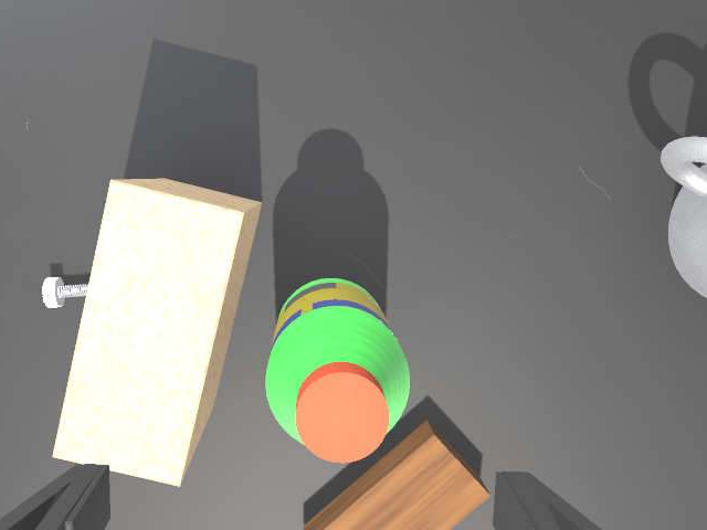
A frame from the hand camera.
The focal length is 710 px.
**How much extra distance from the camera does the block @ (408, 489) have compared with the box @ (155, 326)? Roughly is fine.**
About 4 inches.

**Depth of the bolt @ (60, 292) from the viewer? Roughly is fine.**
About 13 inches.

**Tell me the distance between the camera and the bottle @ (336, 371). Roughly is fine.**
About 9 inches.

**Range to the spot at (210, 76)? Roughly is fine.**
About 13 inches.

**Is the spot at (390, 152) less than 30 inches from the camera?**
Yes.

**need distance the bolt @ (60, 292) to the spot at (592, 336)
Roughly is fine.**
About 10 inches.

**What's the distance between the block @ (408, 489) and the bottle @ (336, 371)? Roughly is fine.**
About 6 inches.

